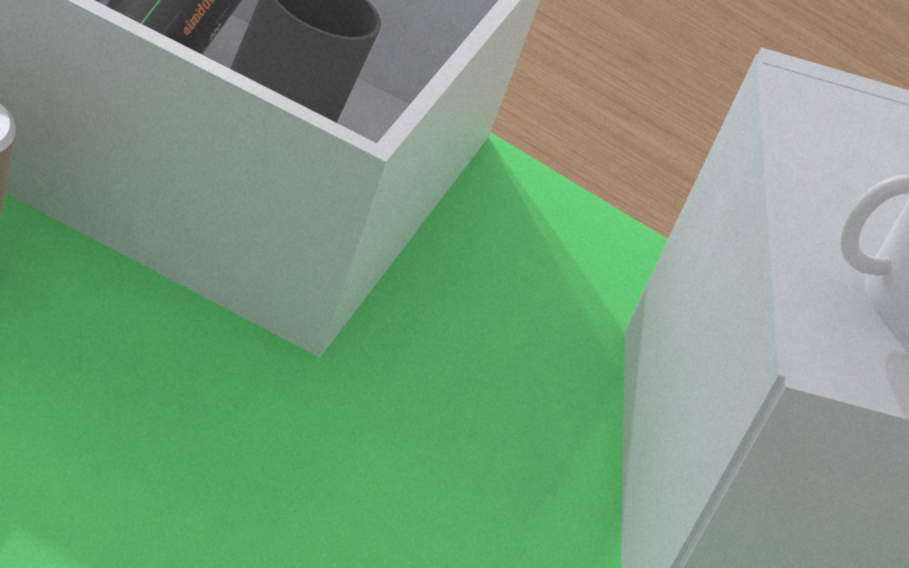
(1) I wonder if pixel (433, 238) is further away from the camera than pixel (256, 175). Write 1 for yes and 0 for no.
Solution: 1
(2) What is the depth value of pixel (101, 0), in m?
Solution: 1.50
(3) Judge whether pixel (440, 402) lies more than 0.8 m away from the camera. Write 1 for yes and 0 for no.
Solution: 1
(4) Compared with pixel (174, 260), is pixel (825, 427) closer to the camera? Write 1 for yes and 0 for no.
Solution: 1
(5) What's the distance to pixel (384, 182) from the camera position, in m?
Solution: 1.21
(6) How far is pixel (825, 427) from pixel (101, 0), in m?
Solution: 0.72
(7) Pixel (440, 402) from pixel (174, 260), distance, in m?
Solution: 0.20
